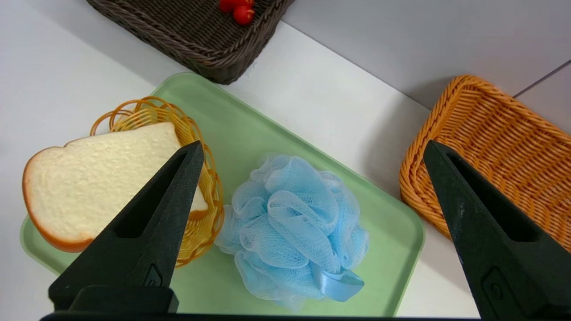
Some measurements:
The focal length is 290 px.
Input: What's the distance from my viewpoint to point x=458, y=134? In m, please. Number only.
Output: 0.399
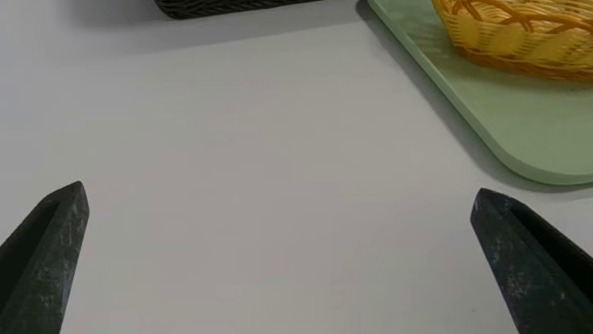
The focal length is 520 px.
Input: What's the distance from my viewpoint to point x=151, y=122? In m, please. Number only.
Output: 0.341
